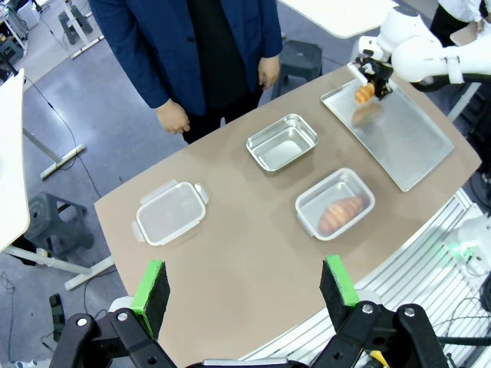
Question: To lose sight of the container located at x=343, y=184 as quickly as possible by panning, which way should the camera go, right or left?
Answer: left

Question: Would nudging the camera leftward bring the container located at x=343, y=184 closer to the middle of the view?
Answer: no

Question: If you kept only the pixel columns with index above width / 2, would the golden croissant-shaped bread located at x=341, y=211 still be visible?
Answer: yes

